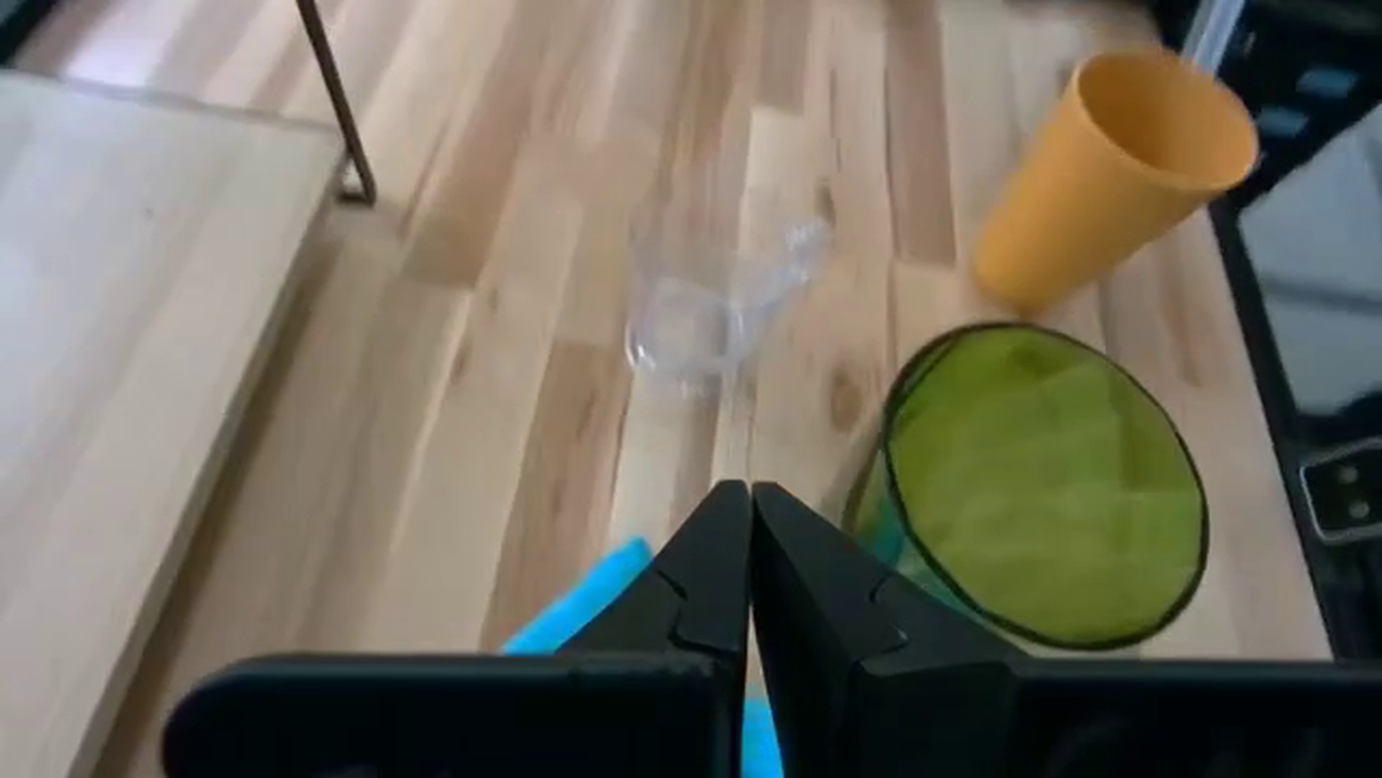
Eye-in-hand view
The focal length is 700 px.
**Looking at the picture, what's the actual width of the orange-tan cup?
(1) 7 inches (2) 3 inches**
(2) 3 inches

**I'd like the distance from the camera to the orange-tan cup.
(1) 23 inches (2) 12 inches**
(2) 12 inches

